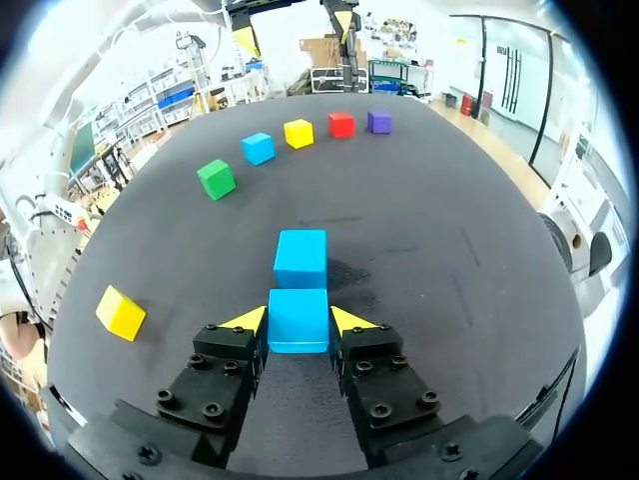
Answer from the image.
Prompt: Distance, the blue cube located at (299, 318) to the spot at (302, 152) in cm? Roughly is fine. Return JSON.
Response: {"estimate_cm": 22}

Prompt: Distance, the spot at (389, 148) to the spot at (202, 79) in cm? Roughly is fine. Return JSON.
Response: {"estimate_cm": 449}

Prompt: Distance, the spot at (332, 215) to the spot at (334, 386) in cm? Roughly is fine. Return JSON.
Response: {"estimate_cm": 14}

